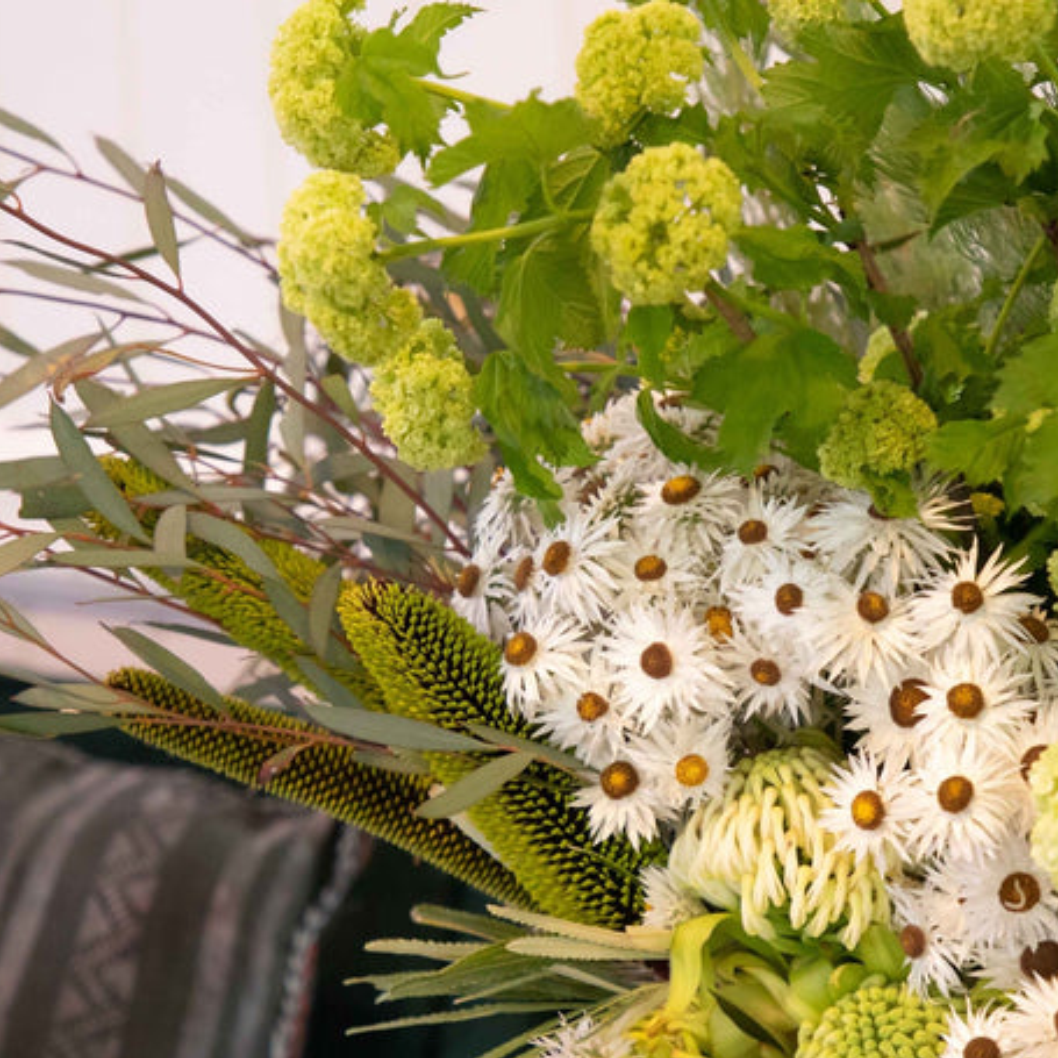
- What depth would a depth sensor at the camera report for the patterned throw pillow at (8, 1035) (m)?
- around 1.53 meters
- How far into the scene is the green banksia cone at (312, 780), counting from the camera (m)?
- around 0.94 meters
